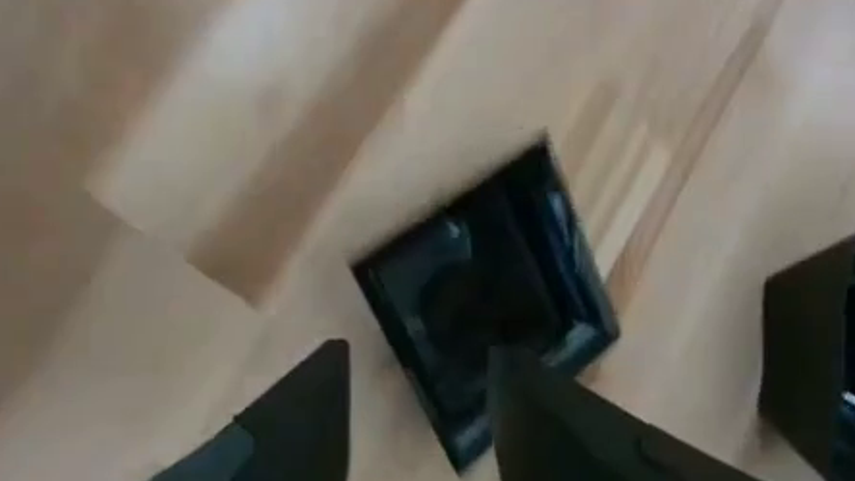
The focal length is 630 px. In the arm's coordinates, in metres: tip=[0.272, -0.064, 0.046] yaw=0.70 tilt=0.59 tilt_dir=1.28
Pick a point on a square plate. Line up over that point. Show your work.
Square plate: at (491, 306)
Spot straight below the gripper: (318, 338)
Gap right in the picture ≈ 0.043 m
Gap up in the picture ≈ 0.007 m
Picture right, in the arm's axes = (cos(yaw), sin(yaw)) = (cos(0.70), sin(0.70)) = (0.765, 0.644)
Picture up, in the arm's axes = (-sin(yaw), cos(yaw)) = (-0.644, 0.765)
Move = gap right × picture right + gap up × picture up = 0.043 × (0.765, 0.644) + 0.007 × (-0.644, 0.765) = (0.028, 0.033) m
Target = tip + move = (0.272, -0.064) + (0.028, 0.033) = (0.300, -0.031) m
Distance to move = √(0.028² + 0.033²) = 0.043 m
Already lined up (within 0.02 m)? 0.043 ≥ 0.02, so no
